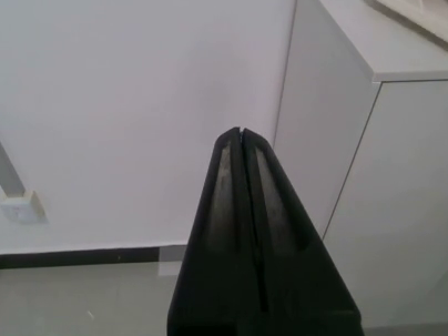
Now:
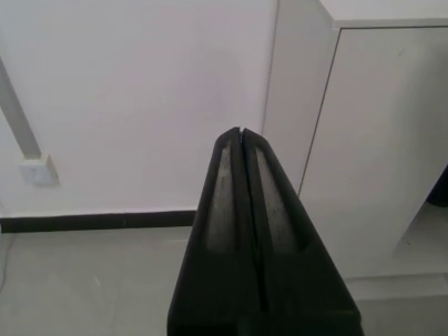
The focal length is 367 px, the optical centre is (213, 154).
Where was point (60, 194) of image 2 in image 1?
[47, 231]
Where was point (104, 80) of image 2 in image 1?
[92, 113]
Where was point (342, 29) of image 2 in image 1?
[383, 82]
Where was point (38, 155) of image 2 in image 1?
[21, 193]
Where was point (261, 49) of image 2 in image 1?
[270, 79]
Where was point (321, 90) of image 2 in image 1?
[350, 149]
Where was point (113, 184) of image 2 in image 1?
[105, 220]
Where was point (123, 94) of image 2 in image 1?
[114, 128]
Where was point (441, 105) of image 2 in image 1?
out of view
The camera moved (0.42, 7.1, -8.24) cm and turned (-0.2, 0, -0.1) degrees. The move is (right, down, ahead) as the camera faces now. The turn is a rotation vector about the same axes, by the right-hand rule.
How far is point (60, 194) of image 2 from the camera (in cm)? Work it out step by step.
Match in image 1: (47, 231)
Lens distortion: small
Without the rotation = (47, 231) rotated by (0.2, 0, 0.1) degrees = (47, 229)
Shift in y = 229 - 194 = 35 px
Pixels from centre = 229 - 154 = 75 px
Depth = (focal length * move down - pixels from centre * move ahead) / shift = (367 * 7.1 - 75 * (-8.24)) / 35 = (2605.7 - (-618)) / 35 = 3223.7 / 35 = 92.1 cm
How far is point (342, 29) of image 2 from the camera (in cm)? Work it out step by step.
Match in image 1: (383, 82)
Lens distortion: small
Without the rotation = (383, 82) rotated by (0.2, 0, 0.1) degrees = (383, 81)
Shift in y = 81 - 29 = 52 px
Pixels from centre = 81 - 154 = -73 px
Depth = (focal length * move down - pixels from centre * move ahead) / shift = (367 * 7.1 - (-73) * (-8.24)) / 52 = (2605.7 - 601.52) / 52 = 2004.18 / 52 = 38.5 cm
